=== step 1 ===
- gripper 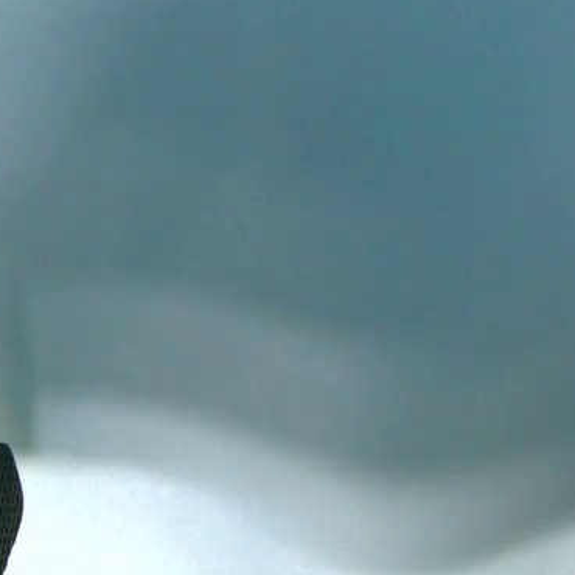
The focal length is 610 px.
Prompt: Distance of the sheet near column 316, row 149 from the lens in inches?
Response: roughly 3.4 inches

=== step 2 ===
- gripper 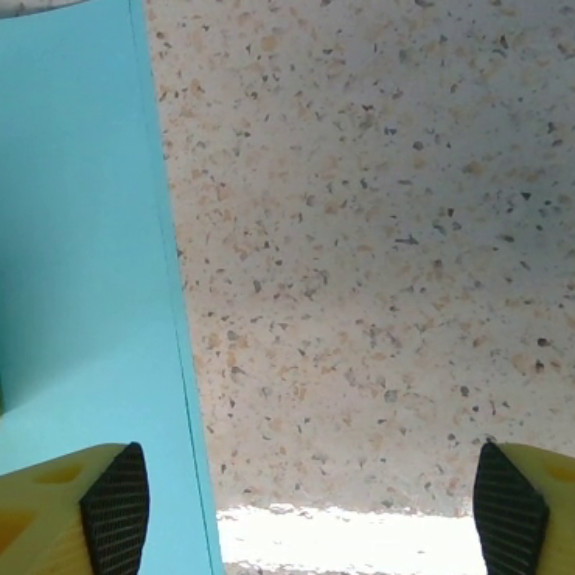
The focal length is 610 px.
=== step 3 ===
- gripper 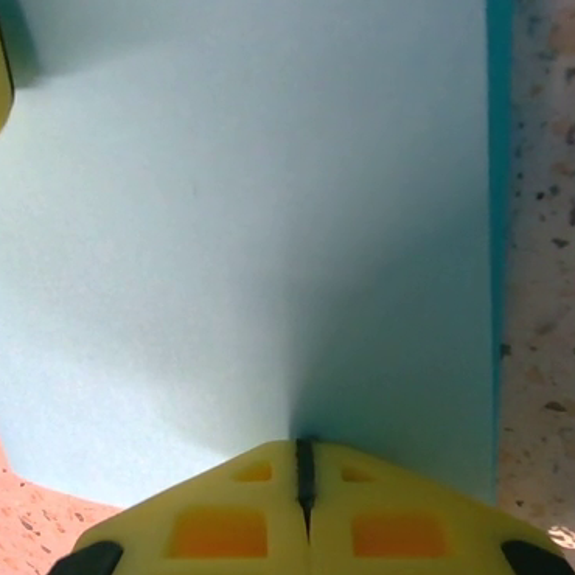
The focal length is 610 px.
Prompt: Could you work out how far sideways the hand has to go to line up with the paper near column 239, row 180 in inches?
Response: left by 0.4 inches

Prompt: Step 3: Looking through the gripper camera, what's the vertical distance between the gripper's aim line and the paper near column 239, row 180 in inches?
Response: up by 1.8 inches

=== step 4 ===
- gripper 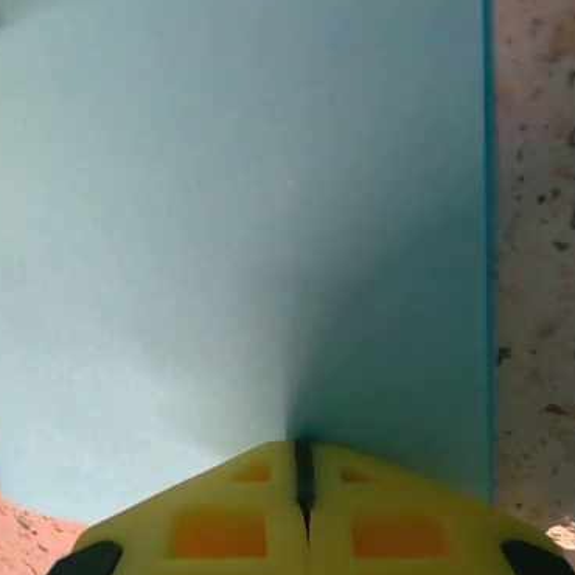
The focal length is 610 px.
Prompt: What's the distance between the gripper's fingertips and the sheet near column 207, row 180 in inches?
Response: roughly 1.9 inches

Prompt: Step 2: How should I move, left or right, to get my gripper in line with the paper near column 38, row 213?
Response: left

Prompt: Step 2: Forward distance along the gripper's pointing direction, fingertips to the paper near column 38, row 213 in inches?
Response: roughly 4.2 inches

